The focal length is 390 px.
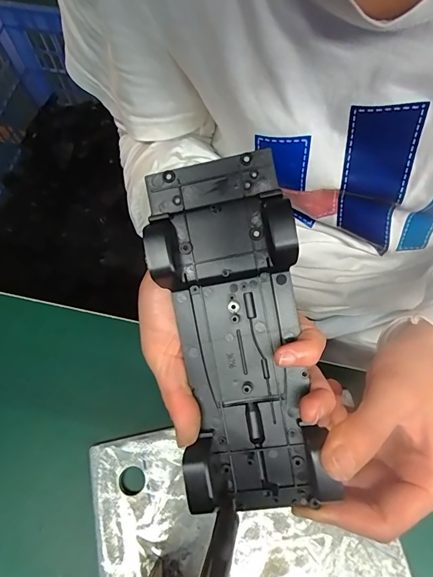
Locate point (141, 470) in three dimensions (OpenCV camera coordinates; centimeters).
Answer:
(-5.2, 12.8, 27.3)

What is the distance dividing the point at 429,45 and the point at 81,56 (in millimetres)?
268

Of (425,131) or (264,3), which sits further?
(425,131)

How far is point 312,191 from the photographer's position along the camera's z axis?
0.938 ft

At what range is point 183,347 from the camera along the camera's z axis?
224 millimetres

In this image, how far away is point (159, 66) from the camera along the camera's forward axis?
0.912 feet

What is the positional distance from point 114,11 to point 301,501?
1.040 ft

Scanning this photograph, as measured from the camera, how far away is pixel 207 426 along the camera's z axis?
0.729ft

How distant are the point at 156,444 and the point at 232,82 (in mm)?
249

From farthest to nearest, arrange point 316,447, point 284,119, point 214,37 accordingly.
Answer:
point 284,119, point 214,37, point 316,447

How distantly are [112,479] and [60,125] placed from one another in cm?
115.6

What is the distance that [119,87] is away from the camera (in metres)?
0.303

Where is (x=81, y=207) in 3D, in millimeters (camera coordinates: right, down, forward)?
(-389, -232, 1119)

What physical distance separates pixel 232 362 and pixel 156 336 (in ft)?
0.151

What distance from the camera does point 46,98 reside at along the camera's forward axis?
117.8cm

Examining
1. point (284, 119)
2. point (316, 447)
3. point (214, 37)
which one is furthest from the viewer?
point (284, 119)

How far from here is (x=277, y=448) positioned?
21.6cm

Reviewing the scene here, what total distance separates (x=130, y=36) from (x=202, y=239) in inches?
6.16

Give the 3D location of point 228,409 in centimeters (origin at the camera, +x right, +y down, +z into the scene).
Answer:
(0.7, 6.9, 22.2)

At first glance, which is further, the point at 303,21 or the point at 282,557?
the point at 282,557

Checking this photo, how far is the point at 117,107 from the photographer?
0.335m

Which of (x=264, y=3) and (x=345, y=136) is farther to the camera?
(x=345, y=136)

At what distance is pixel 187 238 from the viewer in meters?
0.217
